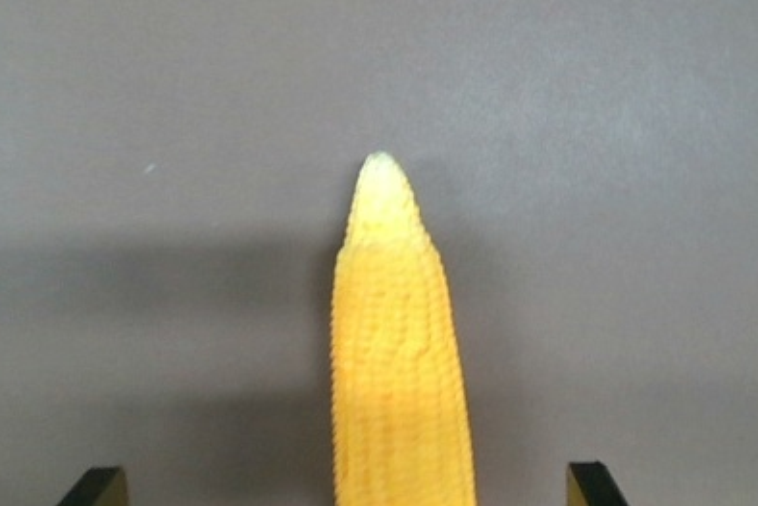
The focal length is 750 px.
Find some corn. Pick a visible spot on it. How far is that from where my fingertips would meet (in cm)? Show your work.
Where the fingertips would meet: pixel (350, 474), depth ≈ 16.4 cm
Corn: pixel (404, 478), depth ≈ 24.2 cm
Forward = object depth - fingertip depth = 24.2 - 16.4 = 7.8 cm
Right of the fingertips ≈ 1.3 cm
Down from the fingertips ≈ 3.0 cm
Total distance = √(forward² + right² + down²) = √(7.8² + 1.3² + 3.0²) = 8.5 cm
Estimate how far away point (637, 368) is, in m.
0.282
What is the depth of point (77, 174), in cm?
28.3
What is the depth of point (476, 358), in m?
0.283
